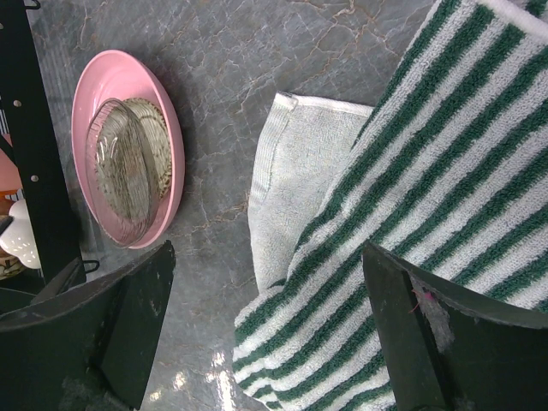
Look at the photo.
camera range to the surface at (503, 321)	64 millimetres
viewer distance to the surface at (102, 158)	387 millimetres
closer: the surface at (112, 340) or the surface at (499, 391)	the surface at (499, 391)
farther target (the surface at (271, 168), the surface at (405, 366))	the surface at (271, 168)
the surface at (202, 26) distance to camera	277 millimetres
